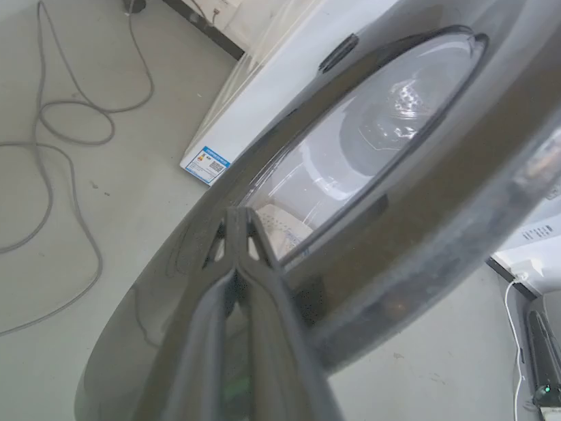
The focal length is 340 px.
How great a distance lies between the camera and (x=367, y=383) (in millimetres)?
903

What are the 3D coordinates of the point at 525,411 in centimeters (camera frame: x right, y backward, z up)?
(90.6, -131.5, -74.4)

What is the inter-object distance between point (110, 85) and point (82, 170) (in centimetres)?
24.2

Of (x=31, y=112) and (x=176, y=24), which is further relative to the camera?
(x=176, y=24)

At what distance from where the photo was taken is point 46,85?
64.5 cm

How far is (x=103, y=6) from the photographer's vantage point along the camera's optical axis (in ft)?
2.649

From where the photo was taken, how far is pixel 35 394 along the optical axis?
470 millimetres

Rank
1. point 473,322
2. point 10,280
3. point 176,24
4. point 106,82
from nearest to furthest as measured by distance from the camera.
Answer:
point 10,280, point 106,82, point 176,24, point 473,322

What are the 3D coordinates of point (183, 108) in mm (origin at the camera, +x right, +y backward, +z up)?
(-257, -852, 271)

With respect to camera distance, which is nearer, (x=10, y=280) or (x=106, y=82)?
(x=10, y=280)

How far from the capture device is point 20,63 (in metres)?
0.625

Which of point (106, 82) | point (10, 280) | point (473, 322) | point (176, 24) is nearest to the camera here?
point (10, 280)

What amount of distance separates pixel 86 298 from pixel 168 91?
54.6 centimetres

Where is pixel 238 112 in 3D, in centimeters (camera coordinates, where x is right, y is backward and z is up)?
(-8.3, -64.0, 19.0)

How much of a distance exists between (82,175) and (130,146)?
130mm

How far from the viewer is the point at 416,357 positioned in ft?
3.476

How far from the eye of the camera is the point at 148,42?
0.859 m

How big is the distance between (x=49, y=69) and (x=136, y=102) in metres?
0.195

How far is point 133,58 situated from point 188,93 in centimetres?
16.2

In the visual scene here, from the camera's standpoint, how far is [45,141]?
1.991 ft

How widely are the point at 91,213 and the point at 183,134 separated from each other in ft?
1.011

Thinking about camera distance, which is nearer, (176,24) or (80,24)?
(80,24)

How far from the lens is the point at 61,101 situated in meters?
0.654
